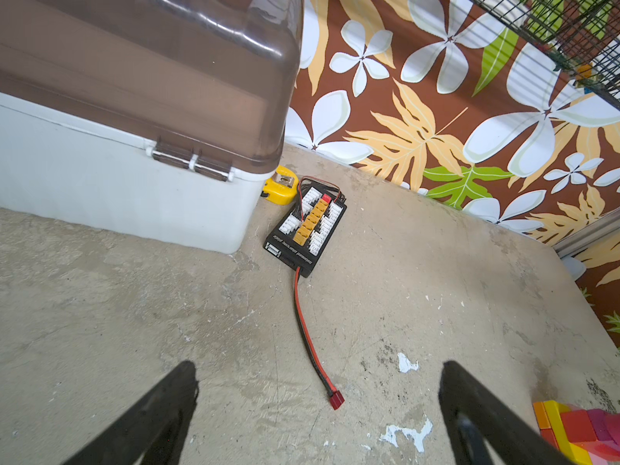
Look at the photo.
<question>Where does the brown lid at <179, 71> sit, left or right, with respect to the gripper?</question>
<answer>left</answer>
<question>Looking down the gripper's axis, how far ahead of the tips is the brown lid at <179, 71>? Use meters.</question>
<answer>0.113 m</answer>
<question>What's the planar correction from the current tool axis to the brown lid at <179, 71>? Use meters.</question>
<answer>left 0.079 m, up 0.097 m</answer>
